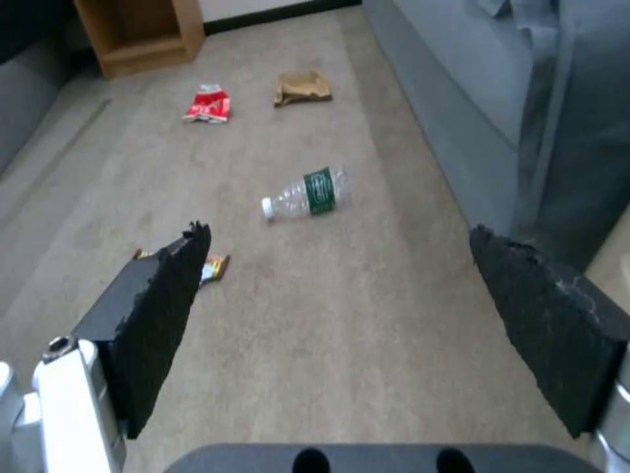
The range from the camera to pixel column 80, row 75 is 1.525 metres.
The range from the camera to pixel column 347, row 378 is 0.449 metres.
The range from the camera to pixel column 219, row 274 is 0.597 metres.
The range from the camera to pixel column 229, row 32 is 1.645 metres.
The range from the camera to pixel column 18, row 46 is 1.112 metres.
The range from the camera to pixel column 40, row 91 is 1.234 metres.
